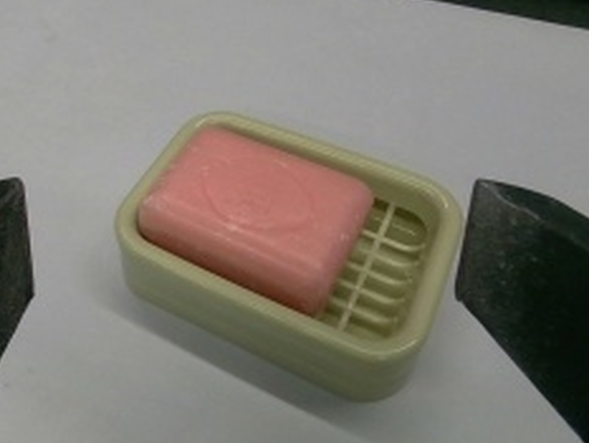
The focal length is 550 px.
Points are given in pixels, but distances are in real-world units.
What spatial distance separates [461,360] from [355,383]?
0.05 m

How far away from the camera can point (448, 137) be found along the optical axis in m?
0.29

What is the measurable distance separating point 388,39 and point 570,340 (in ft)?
0.94

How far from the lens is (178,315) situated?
22.0 cm

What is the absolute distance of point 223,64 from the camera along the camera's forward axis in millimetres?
316

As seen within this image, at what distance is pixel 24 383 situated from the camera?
0.656 ft

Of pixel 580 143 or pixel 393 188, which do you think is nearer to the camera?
pixel 393 188

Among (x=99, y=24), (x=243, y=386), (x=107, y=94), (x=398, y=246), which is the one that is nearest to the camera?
(x=243, y=386)

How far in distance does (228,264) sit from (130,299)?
0.06m

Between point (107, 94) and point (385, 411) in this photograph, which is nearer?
point (385, 411)

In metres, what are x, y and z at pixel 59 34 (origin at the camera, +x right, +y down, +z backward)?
(-0.149, -0.119, -0.324)

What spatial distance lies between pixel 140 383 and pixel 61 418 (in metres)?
0.03

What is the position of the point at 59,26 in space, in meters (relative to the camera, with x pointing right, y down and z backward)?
(-0.151, -0.126, -0.329)

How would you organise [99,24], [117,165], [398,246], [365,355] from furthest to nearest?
1. [99,24]
2. [117,165]
3. [398,246]
4. [365,355]

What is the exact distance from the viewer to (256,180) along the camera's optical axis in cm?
20.9

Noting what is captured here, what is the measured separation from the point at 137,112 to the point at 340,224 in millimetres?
145

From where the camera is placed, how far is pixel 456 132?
29.5cm

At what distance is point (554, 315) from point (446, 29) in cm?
29.7

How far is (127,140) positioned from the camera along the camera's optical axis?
0.28 metres

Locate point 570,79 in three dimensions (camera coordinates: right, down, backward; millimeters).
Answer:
(148, -78, -325)

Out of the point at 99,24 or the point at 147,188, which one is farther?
the point at 99,24

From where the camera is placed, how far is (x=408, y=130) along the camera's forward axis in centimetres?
29.4

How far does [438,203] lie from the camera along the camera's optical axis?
0.743 ft
